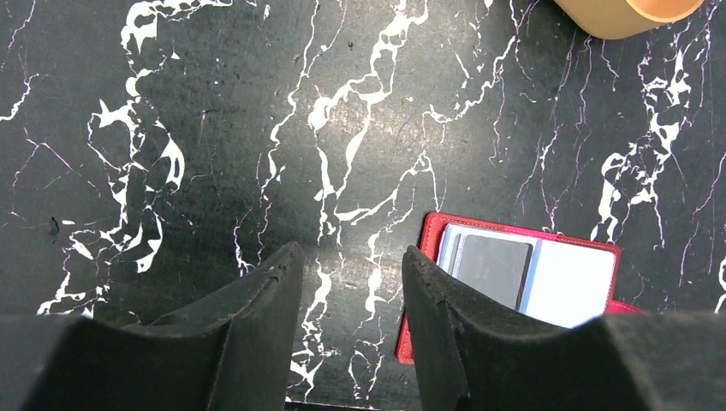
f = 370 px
Input: Is the gripper to the left of the black credit card located at (x=492, y=259) in the image?
Options: Yes | No
Output: Yes
Input: Where's the red cover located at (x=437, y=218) relative to the claw, left or right?
Options: left | right
Output: right
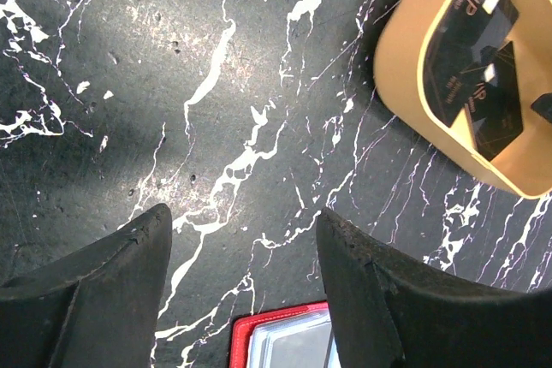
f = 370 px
Input: Is the gripper to the left of the black card located at (x=480, y=16) in the image?
Options: Yes | No
Output: Yes
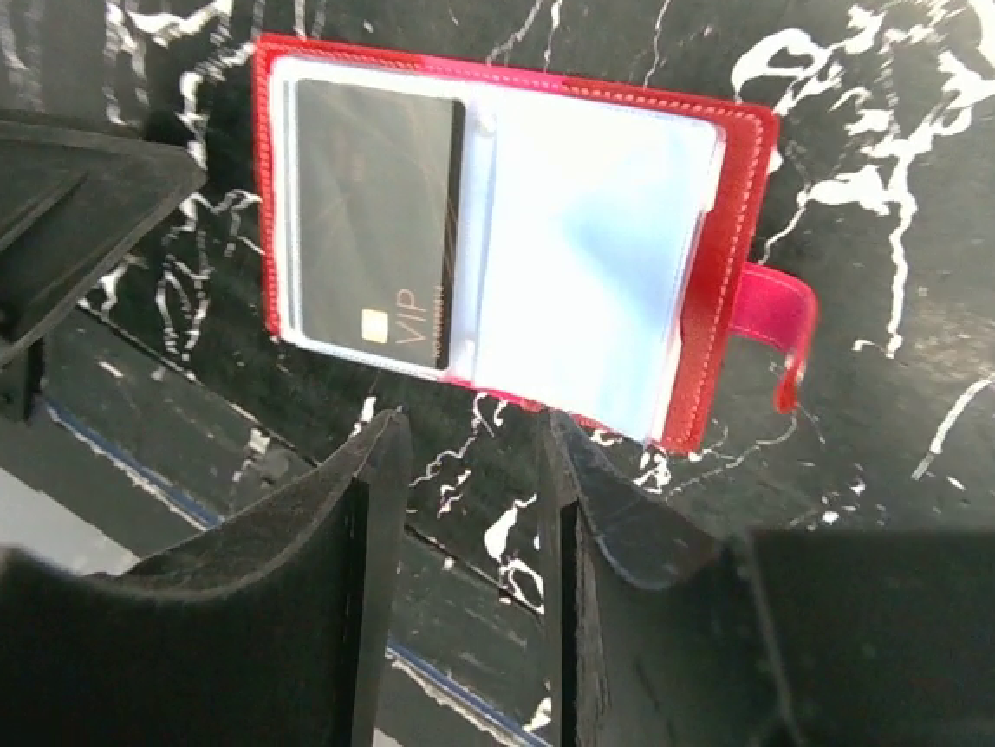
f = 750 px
Input: Is the gripper to the left of the thin dark credit card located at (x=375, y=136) in the image?
Options: Yes | No
Output: No
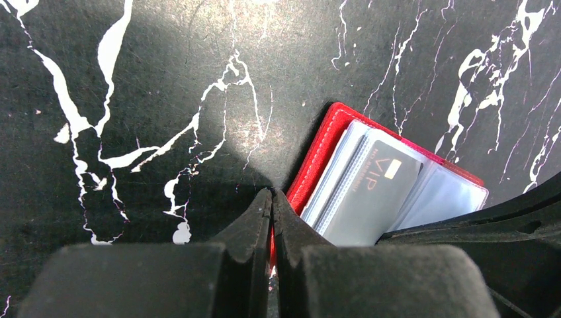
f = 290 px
Input: Is the gripper to the left of the thin dark credit card in the image?
Options: Yes | No
Output: Yes
